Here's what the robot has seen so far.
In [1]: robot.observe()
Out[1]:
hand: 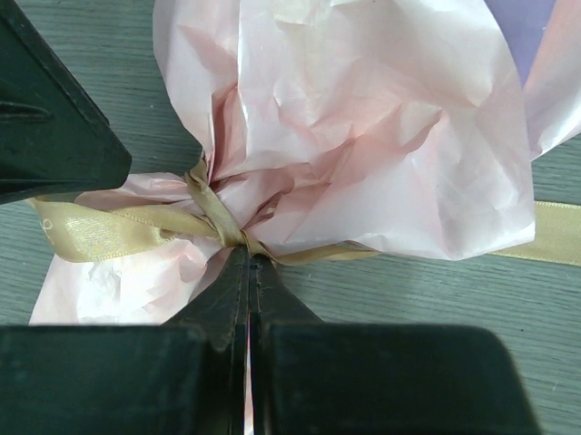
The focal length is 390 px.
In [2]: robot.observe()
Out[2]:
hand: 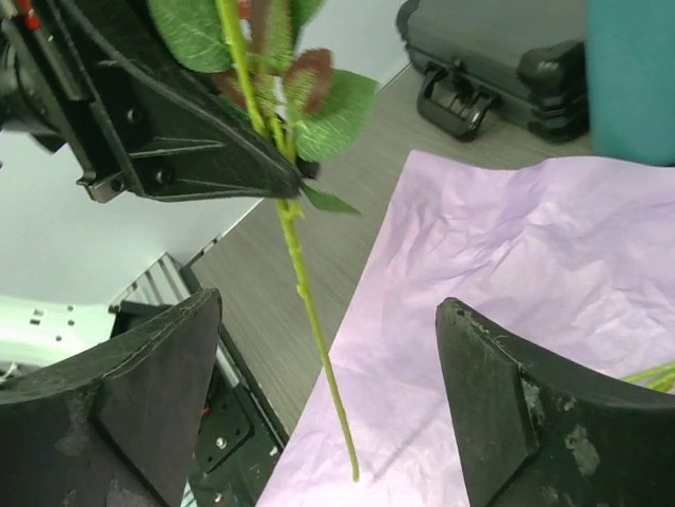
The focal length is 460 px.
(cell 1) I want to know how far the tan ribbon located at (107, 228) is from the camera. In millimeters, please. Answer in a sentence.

The camera is 149mm from the tan ribbon located at (107, 228).

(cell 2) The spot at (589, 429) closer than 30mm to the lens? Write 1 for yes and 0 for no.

0

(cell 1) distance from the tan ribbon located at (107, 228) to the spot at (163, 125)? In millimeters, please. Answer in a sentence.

My estimate is 71mm.

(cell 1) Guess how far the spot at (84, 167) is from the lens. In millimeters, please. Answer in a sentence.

It's roughly 114mm from the lens.

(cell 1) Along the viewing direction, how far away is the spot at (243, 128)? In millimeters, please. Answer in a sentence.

It's about 141mm away.

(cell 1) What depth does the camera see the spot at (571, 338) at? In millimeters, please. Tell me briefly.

183mm or so.

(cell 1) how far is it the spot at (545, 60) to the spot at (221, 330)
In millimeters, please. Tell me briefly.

Straight line: 135mm.

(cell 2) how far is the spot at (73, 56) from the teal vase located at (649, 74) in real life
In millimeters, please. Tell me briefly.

Somewhere around 416mm.

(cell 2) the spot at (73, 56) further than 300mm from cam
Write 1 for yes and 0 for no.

0

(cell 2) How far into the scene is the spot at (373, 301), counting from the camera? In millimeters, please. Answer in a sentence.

The camera is 502mm from the spot at (373, 301).

